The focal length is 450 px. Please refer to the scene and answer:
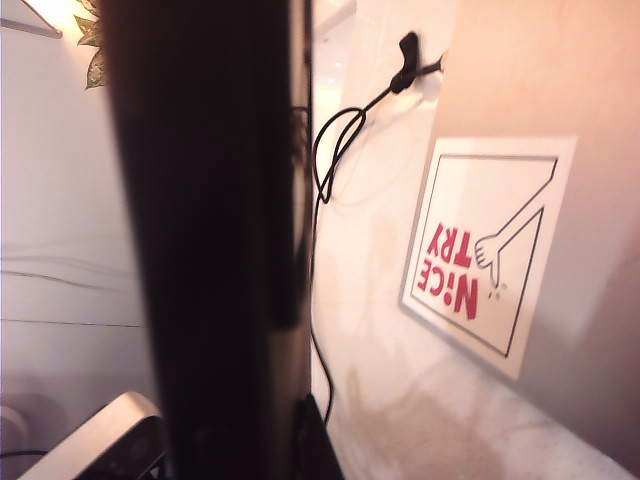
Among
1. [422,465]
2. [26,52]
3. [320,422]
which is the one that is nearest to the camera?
[320,422]

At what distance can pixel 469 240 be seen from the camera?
20.4 centimetres

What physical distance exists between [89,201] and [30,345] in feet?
1.035

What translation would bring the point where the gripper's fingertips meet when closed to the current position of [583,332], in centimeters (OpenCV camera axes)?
(9.0, -0.7, 4.9)

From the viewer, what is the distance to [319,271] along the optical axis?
1.506 ft

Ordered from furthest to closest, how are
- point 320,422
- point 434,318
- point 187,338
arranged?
1. point 434,318
2. point 320,422
3. point 187,338

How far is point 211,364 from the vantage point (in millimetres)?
63

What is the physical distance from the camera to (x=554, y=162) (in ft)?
0.536

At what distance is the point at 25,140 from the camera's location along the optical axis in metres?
0.837

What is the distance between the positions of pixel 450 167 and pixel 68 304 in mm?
917

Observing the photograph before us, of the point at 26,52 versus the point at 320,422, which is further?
the point at 26,52

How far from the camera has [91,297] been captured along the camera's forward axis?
92.9cm

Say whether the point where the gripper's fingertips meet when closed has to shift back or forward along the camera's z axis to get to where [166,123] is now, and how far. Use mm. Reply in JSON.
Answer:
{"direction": "back", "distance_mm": 42}

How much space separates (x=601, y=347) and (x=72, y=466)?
183 mm

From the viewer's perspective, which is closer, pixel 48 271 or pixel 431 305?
pixel 431 305

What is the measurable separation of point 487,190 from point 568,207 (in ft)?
0.144

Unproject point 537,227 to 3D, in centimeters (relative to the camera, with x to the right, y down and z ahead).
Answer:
(7.8, -0.4, 16.7)

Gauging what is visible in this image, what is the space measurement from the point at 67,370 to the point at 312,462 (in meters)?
1.042

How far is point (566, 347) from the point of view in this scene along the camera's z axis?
150 mm

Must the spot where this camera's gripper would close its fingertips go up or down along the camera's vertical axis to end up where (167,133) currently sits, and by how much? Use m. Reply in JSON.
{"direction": "up", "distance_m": 0.050}

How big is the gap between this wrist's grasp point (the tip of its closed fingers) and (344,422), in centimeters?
28.6

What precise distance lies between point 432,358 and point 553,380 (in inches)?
4.23

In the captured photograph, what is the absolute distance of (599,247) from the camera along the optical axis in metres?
0.142

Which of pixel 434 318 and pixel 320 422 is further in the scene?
pixel 434 318

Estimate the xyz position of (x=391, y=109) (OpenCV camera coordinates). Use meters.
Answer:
(0.050, -0.098, 0.347)

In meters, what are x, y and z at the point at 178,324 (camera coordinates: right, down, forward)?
(-0.019, 0.011, 0.060)

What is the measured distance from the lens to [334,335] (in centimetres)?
40.1
